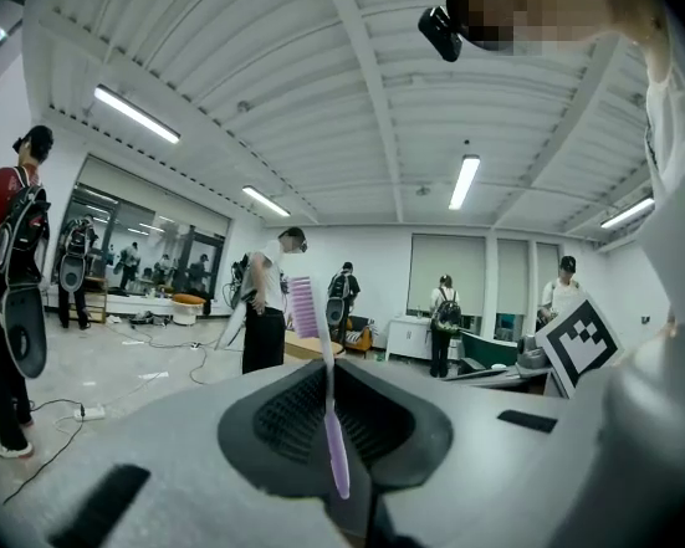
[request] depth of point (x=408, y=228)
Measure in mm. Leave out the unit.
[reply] 3855
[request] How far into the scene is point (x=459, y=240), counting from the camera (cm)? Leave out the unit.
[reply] 355.4
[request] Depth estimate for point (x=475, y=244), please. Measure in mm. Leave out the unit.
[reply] 3444
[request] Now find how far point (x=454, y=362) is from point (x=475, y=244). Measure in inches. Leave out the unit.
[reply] 92.0
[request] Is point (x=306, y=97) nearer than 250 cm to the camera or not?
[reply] yes
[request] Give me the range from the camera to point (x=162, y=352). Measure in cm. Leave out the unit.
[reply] 155.9
